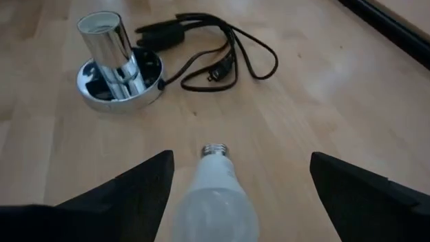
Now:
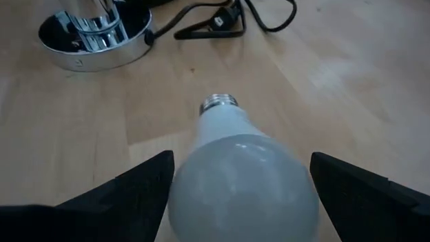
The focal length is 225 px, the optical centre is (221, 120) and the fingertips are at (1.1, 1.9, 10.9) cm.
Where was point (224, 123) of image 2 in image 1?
[214, 173]
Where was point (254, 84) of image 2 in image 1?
[242, 128]
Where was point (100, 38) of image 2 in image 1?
[123, 86]
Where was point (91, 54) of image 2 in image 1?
[118, 101]
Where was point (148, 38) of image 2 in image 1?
[160, 85]
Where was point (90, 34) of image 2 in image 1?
[115, 82]
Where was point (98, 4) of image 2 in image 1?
[120, 53]
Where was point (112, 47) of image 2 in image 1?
[134, 96]
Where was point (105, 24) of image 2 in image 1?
[127, 74]
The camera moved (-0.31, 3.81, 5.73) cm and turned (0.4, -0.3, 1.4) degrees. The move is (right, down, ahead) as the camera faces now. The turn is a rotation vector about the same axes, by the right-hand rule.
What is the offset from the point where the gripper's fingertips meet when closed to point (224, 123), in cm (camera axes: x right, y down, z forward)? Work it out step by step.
Same point in image 1: (214, 173)
Lens distortion: small
With the camera's turn undone = (214, 173) rotated by (-0.4, 0.3, -1.4) degrees = (216, 175)
Disparity in y = 175 - 123 = 52 px
Pixels from centre = 175 - 120 = 55 px
Depth = (focal length * move down - pixels from centre * move ahead) / disparity = (225 * 3.81 - 55 * 5.73) / 52 = (857.25 - 315.15) / 52 = 542.1 / 52 = 10.4 cm
Right of the camera = (x - centre x) * depth / focal length = (224 - 221) * 10.4 / 225 = 0.1 cm
Down from the camera = (y - centre y) * depth / focal length = (123 - 120) * 10.4 / 225 = 0.1 cm
From the fingertips = (right, down, depth) - fingertips = (0.1, 0.1, 10.4) - (1.1, 1.9, 10.9) = (-1.0, -1.8, -0.5) cm
Would closing now pinch that exact spot? maybe
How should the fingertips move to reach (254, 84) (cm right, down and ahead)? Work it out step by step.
Same point in image 1: (242, 128)
Lens distortion: small
With the camera's turn undone = (242, 128) rotated by (-0.4, 0.3, -1.4) degrees = (243, 129)
Disparity in y = 129 - 84 = 45 px
Pixels from centre = 129 - 120 = 9 px
Depth = (focal length * move down - pixels from centre * move ahead) / disparity = (225 * 3.81 - 9 * 5.73) / 45 = (857.25 - 51.57) / 45 = 805.68 / 45 = 17.9 cm
Right of the camera = (x - centre x) * depth / focal length = (254 - 221) * 17.9 / 225 = 2.6 cm
Down from the camera = (y - centre y) * depth / focal length = (84 - 120) * 17.9 / 225 = -2.9 cm
From the fingertips = (right, down, depth) - fingertips = (2.6, -2.9, 17.9) - (1.1, 1.9, 10.9) = (1.5, -4.8, 7.0) cm
Would closing now pinch that exact spot? no
